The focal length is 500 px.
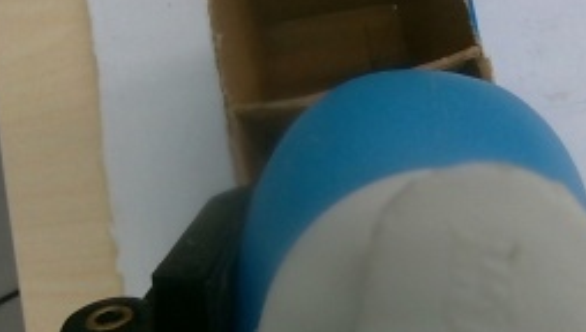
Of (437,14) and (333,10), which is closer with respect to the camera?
(437,14)

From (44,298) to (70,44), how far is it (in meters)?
0.187

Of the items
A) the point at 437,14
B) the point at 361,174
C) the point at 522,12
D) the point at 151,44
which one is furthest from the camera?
the point at 151,44

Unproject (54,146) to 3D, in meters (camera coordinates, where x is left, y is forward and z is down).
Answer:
(0.173, 0.386, -0.014)

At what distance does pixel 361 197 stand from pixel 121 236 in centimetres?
33.0

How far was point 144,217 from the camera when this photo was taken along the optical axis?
1.189ft

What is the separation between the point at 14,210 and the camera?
388mm

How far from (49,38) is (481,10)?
0.316m

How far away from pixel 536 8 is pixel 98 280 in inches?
14.42

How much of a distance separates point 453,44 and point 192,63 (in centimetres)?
20.6

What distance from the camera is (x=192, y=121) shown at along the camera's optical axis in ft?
1.192

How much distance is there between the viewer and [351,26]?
1.149 ft

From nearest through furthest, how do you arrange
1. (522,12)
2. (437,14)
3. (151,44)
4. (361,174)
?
1. (361,174)
2. (437,14)
3. (522,12)
4. (151,44)

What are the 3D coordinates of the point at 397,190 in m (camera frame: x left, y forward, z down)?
(-0.013, 0.062, 0.003)

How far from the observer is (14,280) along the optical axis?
3.468 feet

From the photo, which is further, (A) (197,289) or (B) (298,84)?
(B) (298,84)

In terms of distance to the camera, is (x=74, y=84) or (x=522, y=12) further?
(x=74, y=84)

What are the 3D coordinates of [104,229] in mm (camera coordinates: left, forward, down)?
(134, 374, 46)

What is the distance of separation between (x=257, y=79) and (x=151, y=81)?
0.383 feet

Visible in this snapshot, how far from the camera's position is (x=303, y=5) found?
1.100ft

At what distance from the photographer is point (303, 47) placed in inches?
13.91

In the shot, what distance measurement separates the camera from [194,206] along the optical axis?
357 mm

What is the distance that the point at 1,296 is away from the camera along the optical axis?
105.8 cm
